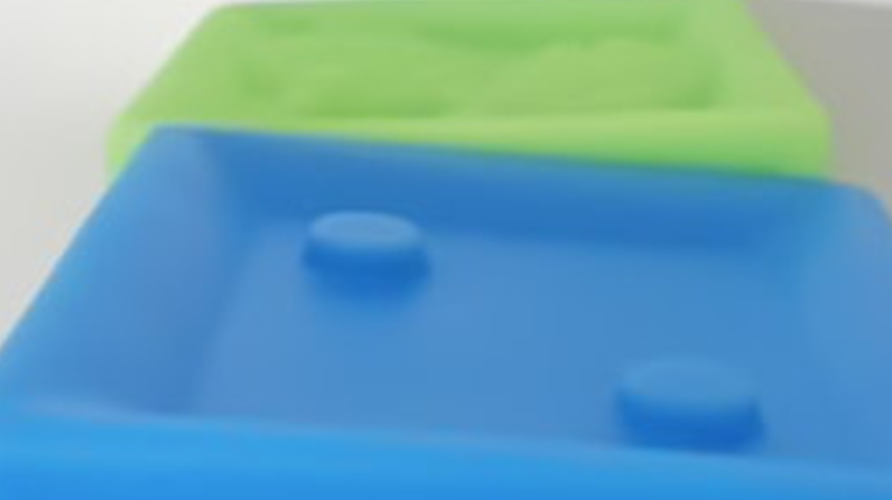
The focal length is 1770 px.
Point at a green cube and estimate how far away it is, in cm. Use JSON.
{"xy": [617, 78], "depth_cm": 14.9}
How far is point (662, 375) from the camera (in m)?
0.092
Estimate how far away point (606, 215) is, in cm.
11.9
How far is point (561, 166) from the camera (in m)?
0.127
